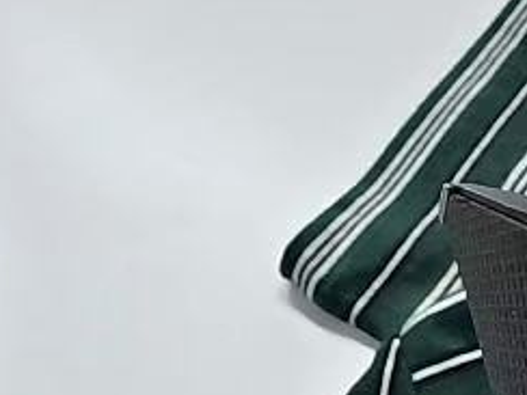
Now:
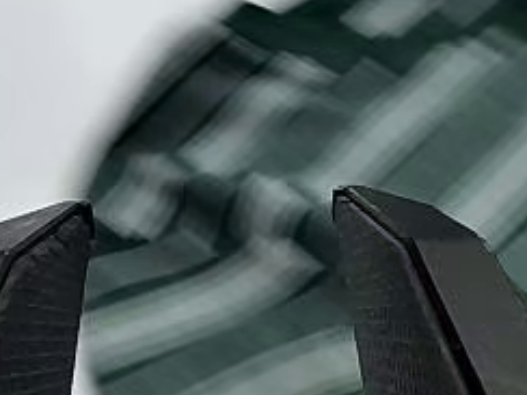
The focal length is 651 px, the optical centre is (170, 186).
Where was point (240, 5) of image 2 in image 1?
hidden
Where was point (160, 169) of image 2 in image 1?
moved
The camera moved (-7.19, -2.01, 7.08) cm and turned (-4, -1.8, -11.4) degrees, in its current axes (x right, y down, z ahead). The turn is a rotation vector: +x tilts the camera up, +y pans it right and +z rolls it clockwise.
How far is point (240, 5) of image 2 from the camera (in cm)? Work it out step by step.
Match in image 1: hidden, so can't triangulate
Depth by eye ≈ 31.0 cm
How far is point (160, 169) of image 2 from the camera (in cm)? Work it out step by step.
Match in image 1: it moved, so can't triangulate
Depth by eye ≈ 24.5 cm
